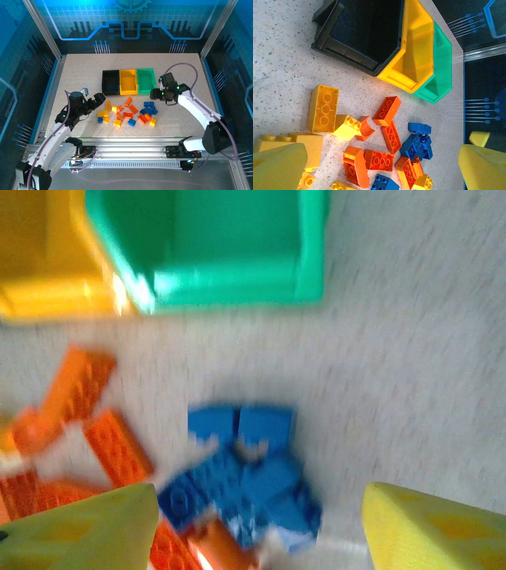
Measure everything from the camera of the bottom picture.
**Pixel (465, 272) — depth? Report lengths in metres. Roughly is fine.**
Pixel (465, 272) sits about 0.18 m away.

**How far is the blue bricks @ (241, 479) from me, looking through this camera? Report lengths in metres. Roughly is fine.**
The blue bricks @ (241, 479) sits about 0.20 m away.

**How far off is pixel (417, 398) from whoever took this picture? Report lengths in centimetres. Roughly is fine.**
Roughly 19 cm.

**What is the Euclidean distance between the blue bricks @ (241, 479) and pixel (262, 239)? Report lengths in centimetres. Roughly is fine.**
roughly 16 cm

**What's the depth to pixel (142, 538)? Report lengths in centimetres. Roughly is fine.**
I'd estimate 8 cm.

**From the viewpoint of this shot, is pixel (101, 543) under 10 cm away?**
Yep

